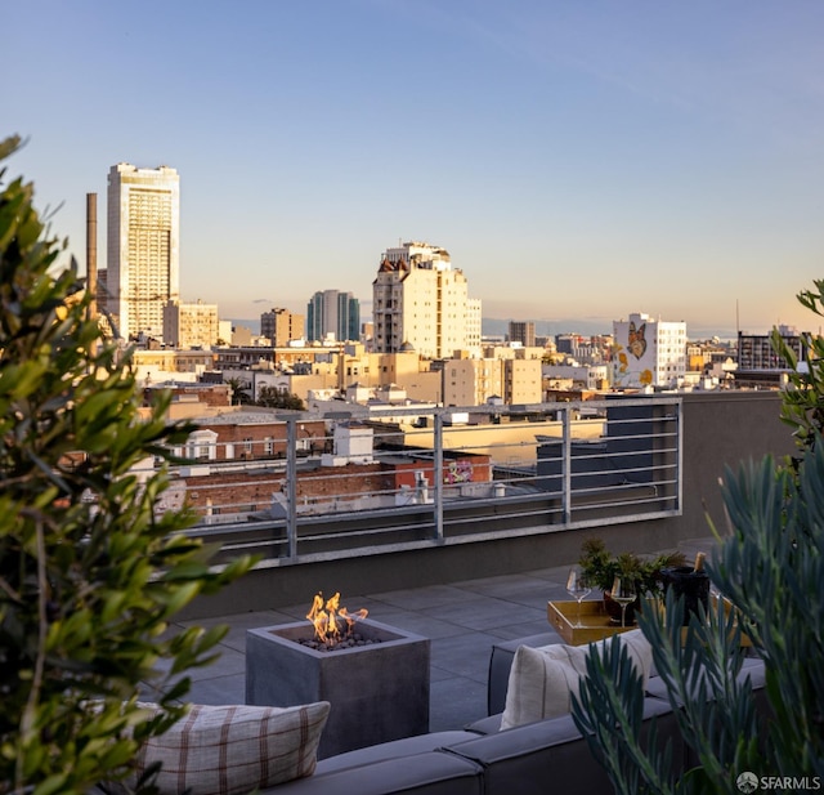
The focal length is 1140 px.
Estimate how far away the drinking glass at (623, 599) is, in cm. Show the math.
Opposite edges: (616, 576), (622, 628)
Physical size ≈ 18.4 cm
Apparent size = sqrt((622 - 616)^2 + (628 - 576)^2) = 52 px
Distance from the camera = focal length * physical size / apparent size = 1140 * 18.4 / 52 = 403.4 cm
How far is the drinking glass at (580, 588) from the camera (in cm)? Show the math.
Opposite edges: (569, 572), (588, 596)
Physical size ≈ 11.0 cm
Apparent size = sqrt((588 - 569)^2 + (596 - 572)^2) = 31 px
Distance from the camera = focal length * physical size / apparent size = 1140 * 11.0 / 31 = 404.5 cm
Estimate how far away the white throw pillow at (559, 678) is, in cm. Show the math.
Opposite edges: (507, 689), (652, 654)
Physical size ≈ 35.3 cm
Apparent size = sqrt((652 - 507)^2 + (689 - 654)^2) = 149 px
Distance from the camera = focal length * physical size / apparent size = 1140 * 35.3 / 149 = 270.1 cm
